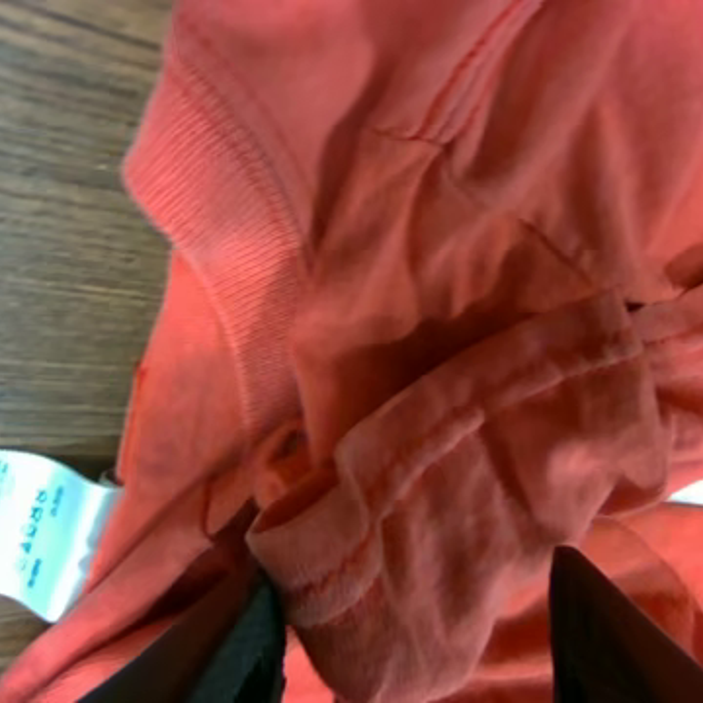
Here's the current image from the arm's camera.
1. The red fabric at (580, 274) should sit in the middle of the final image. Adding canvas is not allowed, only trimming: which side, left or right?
left
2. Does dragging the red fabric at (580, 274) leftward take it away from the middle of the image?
no
